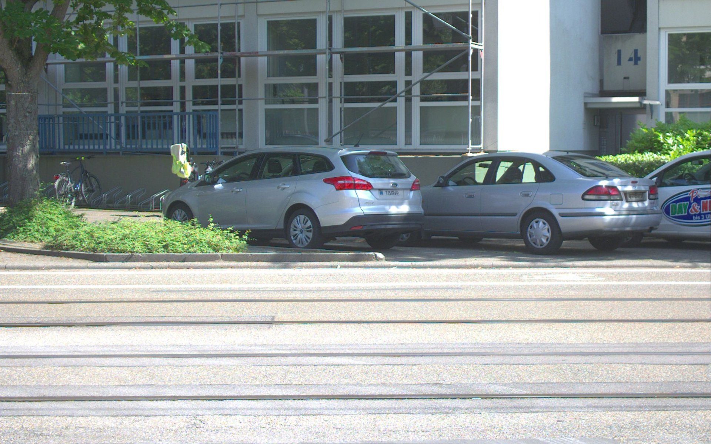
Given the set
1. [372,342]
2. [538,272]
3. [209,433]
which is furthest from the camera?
[538,272]

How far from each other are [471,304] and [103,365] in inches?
169

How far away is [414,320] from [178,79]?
23649mm

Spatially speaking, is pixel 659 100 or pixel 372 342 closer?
pixel 372 342

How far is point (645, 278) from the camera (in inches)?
569

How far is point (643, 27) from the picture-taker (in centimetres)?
3592

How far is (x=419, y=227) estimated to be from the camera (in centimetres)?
1730

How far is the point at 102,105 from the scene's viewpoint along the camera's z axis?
103ft

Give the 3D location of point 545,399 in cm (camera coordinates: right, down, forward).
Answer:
(113, 106, 745)

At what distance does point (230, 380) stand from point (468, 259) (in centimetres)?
907

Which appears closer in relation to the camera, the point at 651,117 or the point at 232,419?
the point at 232,419

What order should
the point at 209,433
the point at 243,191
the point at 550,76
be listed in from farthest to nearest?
the point at 550,76 → the point at 243,191 → the point at 209,433

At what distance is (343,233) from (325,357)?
8073mm

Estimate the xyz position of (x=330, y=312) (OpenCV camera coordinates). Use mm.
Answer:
(-196, 835, 11165)

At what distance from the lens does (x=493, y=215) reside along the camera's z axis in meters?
18.1

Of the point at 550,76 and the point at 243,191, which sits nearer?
the point at 243,191

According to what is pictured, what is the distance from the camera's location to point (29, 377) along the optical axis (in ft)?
26.7

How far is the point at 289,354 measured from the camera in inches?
356

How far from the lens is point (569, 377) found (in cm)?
807

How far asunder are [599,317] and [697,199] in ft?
25.7

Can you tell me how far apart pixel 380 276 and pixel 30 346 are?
6.05 m

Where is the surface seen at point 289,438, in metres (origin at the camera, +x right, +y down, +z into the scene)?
(-0.33, 1.14, 6.58)

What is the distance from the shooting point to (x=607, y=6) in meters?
31.9
